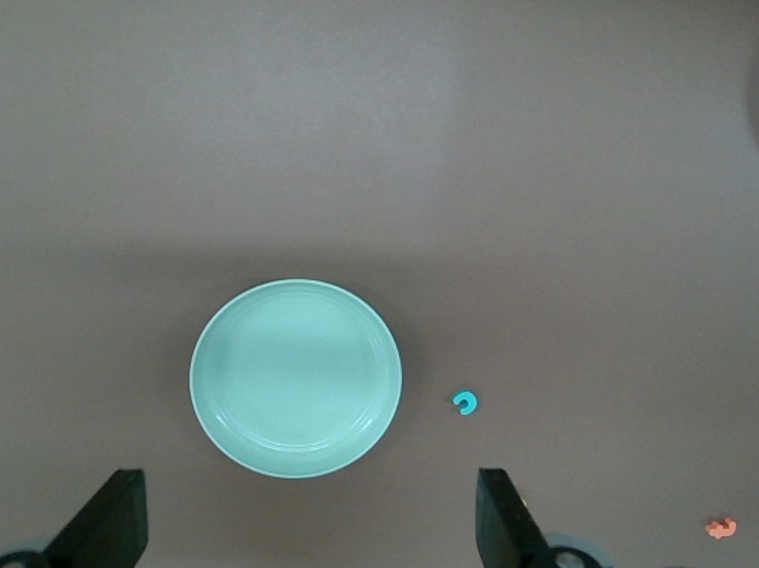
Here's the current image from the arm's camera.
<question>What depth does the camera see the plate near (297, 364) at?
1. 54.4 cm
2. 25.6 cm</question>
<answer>1.</answer>
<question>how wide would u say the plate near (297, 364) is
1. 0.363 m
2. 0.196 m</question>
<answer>2.</answer>
